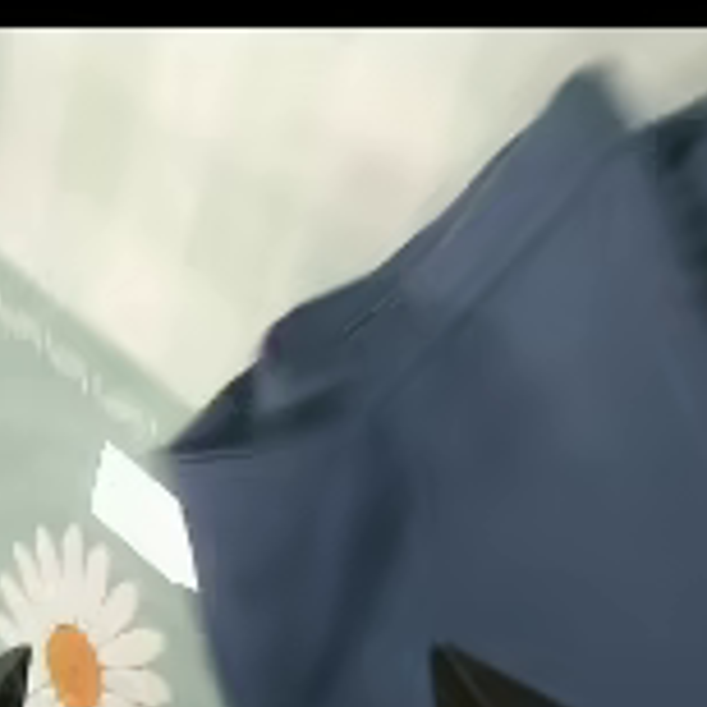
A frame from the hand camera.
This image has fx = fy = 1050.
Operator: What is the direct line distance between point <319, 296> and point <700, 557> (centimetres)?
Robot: 12.8 cm.
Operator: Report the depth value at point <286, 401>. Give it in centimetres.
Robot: 33.0 cm.
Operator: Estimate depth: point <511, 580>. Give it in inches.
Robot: 11.5 in.
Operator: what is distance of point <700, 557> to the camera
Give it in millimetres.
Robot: 258 mm.
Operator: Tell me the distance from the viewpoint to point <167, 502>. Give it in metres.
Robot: 0.374 m.
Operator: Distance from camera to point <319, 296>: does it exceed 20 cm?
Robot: Yep.
